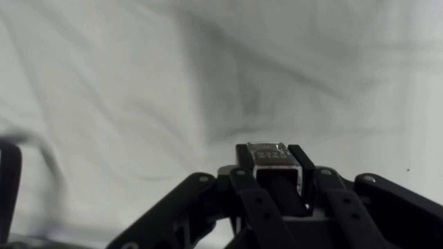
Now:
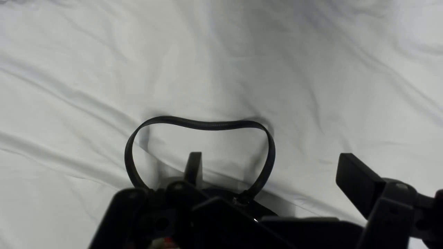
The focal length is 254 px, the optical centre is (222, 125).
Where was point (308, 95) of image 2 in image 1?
[74, 73]
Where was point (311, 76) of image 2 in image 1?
[62, 39]
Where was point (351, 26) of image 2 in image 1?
out of view
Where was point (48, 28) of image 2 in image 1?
out of view
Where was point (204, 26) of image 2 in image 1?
out of view
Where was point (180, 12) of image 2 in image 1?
out of view
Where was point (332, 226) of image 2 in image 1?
on the gripper
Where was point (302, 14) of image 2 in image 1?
out of view
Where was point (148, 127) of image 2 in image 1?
out of view
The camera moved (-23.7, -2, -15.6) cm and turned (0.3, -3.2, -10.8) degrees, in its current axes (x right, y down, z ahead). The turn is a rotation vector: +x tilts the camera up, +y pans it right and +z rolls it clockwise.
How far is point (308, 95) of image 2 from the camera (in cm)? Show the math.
In image 1: (74, 73)
Lens distortion: small
Without the rotation = (74, 73) rotated by (-0.3, 3.2, 10.8) degrees = (104, 51)
Shift in x = 104 - 308 = -204 px
Pixels from centre = 104 - 222 = -118 px
Depth = (focal length · move right - pixels from centre · move ahead) / shift = (254 · (-23.7) - (-118) · (-15.6)) / (-204) = (-6019.8 - 1840.8) / (-204) = -7860.6 / (-204) = 38.5 cm
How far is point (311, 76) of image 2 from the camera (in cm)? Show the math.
In image 1: (62, 39)
Lens distortion: small
Without the rotation = (62, 39) rotated by (-0.3, 3.2, 10.8) degrees = (99, 17)
Shift in x = 99 - 311 = -212 px
Pixels from centre = 99 - 222 = -123 px
Depth = (focal length · move right - pixels from centre · move ahead) / shift = (254 · (-23.7) - (-123) · (-15.6)) / (-212) = (-6019.8 - 1918.8) / (-212) = -7938.6 / (-212) = 37.4 cm
